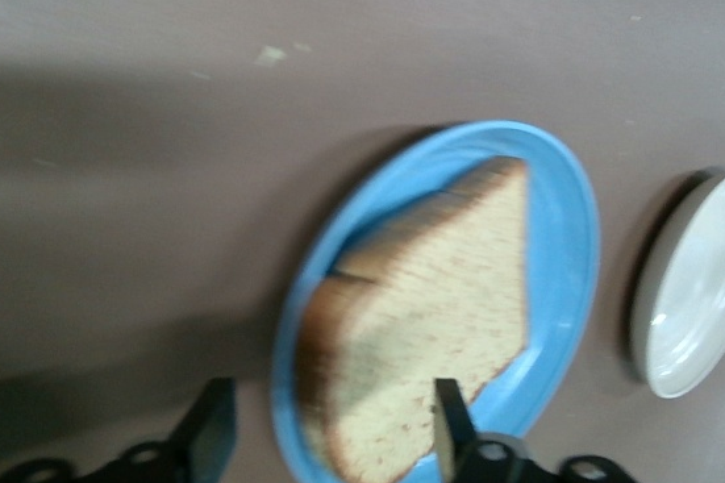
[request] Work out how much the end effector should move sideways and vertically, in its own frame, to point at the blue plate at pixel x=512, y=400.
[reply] Right 9.5 centimeters / down 6.1 centimeters.
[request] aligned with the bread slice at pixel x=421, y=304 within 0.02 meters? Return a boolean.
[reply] False
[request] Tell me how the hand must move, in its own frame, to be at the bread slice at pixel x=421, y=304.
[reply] Right 3.2 centimeters / up 2.1 centimeters / forward 3.9 centimeters.
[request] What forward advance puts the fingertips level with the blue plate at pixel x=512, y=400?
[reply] Approximately 12.7 centimeters.
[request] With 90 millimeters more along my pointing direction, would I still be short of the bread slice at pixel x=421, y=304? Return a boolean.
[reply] False
